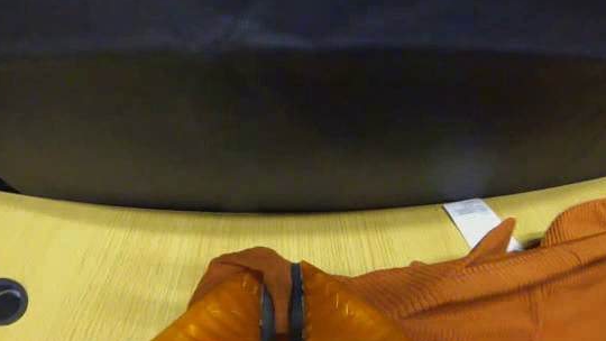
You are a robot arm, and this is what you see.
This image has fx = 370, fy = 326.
* **the pale wooden counter near (103,270) to point (49,241) straight line:** 7 centimetres
* **point (226,190) to point (423,107) straight line:** 15 centimetres
* **point (202,67) to point (322,208) straight line:** 17 centimetres
* **point (7,259) to point (168,155) straight line:** 25 centimetres
* **range to point (423,107):** 19 centimetres
